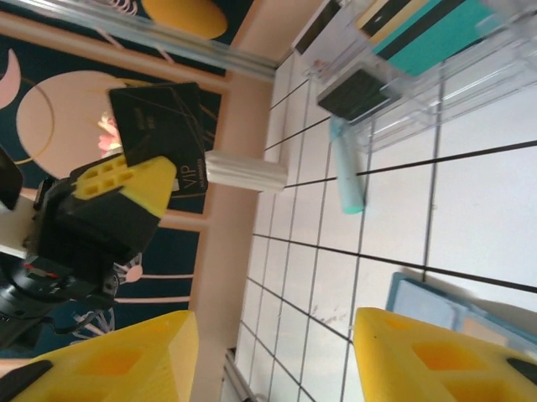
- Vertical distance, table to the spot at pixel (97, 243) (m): 0.271
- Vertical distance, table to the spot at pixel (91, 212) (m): 0.275
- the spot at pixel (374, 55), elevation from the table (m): 0.071
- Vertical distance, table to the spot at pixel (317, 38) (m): 0.102
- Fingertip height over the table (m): 0.205
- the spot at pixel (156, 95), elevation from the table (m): 0.248
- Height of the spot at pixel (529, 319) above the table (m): 0.000
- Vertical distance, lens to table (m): 0.244
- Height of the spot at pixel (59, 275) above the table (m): 0.287
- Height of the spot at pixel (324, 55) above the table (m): 0.088
